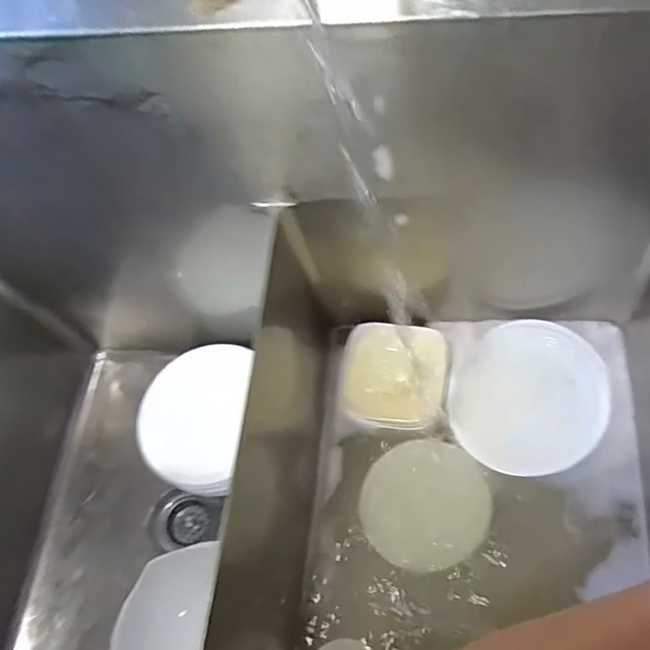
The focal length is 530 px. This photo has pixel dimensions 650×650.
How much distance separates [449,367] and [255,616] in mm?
421

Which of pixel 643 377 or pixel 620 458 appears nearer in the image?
pixel 620 458

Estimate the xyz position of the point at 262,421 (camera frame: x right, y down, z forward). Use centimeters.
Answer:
(-7.5, 12.7, 69.6)

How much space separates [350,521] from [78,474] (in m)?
0.469

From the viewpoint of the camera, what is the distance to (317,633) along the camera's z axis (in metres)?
0.635

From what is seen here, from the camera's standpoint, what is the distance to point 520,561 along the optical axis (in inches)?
24.69

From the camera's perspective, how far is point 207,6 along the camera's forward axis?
53.0cm

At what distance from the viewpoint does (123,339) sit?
3.511 ft

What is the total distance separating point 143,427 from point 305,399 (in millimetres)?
263

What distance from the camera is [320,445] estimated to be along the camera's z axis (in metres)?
0.769

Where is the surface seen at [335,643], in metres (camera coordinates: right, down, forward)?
(0.011, 0.403, 0.625)

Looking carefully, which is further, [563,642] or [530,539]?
[530,539]

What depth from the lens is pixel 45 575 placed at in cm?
84.2

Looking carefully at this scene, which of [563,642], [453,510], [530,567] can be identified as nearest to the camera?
[563,642]

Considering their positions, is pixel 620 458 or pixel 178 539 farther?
pixel 178 539

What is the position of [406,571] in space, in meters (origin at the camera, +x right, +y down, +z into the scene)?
(0.106, 0.328, 0.658)

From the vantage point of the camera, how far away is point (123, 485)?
95.1 centimetres

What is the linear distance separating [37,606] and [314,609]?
0.442m

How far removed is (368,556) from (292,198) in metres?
0.461

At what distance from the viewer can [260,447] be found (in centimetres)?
68.4

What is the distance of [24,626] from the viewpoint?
2.648ft

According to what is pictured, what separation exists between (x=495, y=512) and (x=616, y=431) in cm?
20.3

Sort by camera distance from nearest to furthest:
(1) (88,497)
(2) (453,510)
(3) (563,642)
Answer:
1. (3) (563,642)
2. (2) (453,510)
3. (1) (88,497)
